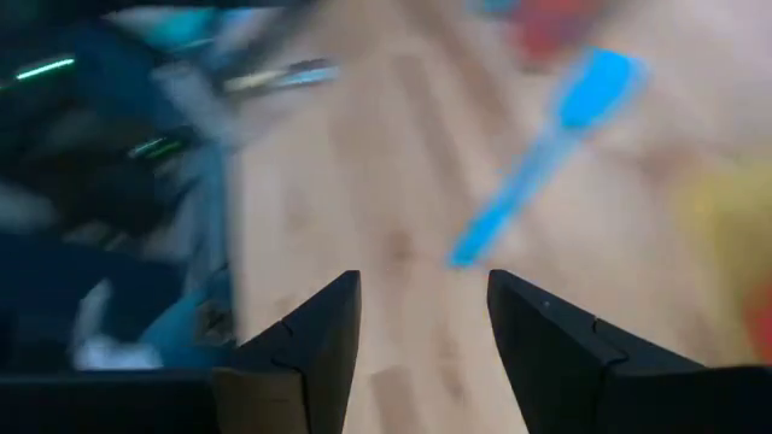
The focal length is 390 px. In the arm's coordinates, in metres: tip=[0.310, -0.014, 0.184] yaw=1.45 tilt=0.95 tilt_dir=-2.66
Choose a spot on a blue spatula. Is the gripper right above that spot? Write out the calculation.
Blue spatula: pixel (604, 82)
Spot straight below the gripper: (597, 334)
Gap right in the picture: about 0.038 m
Gap up in the picture: about 0.181 m
Picture right, in the arm's axes = (cos(yaw), sin(yaw)) = (cos(1.45), sin(1.45)) = (0.121, 0.993)
Picture up, in the arm's axes = (-sin(yaw), cos(yaw)) = (-0.993, 0.121)
Move = gap right * picture right + gap up * picture up = 0.038 * (0.121, 0.993) + 0.181 * (-0.993, 0.121) = (-0.175, 0.060) m
New position = tip + move = (0.310, -0.014) + (-0.175, 0.060) = (0.135, 0.046) m
Length of the move = sqrt((-0.175)^2 + 0.060^2) = 0.185 m
Lined up (within 0.02 m)? 0.185 >= 0.02, so no
